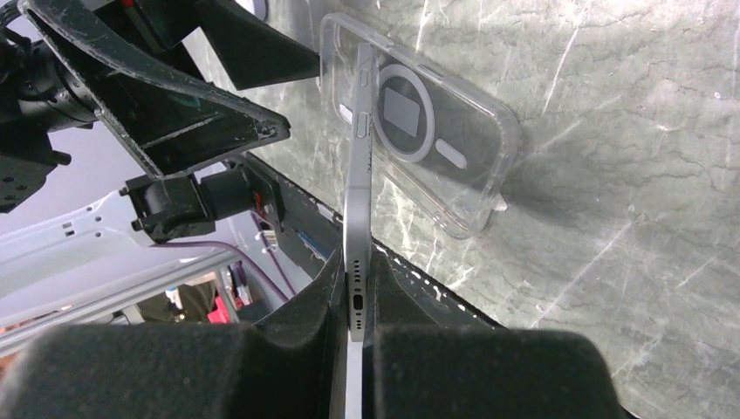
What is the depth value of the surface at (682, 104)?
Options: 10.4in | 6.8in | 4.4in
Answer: 4.4in
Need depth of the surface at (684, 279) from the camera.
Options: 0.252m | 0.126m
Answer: 0.126m
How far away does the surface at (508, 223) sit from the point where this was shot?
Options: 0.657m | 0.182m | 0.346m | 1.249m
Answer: 0.182m
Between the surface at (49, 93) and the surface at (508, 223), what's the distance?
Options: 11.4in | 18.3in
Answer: 11.4in
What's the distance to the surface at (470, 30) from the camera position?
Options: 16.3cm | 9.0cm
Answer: 16.3cm
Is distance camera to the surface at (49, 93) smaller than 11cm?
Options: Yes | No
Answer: No
